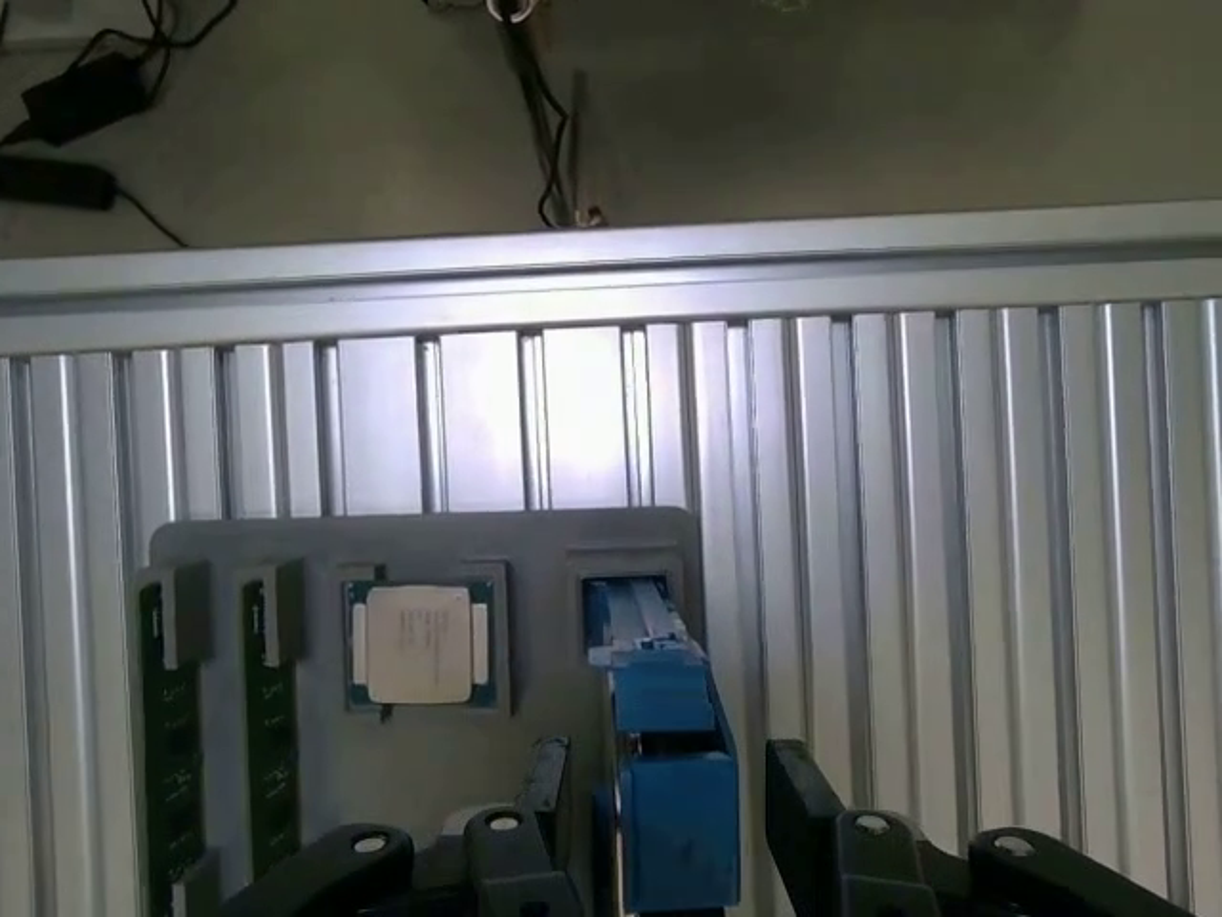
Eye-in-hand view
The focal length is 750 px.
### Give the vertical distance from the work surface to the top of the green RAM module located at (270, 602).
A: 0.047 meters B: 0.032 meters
B

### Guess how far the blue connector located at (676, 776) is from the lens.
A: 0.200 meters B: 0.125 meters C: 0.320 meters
B

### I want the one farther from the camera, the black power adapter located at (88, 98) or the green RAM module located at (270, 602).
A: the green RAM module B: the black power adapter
B

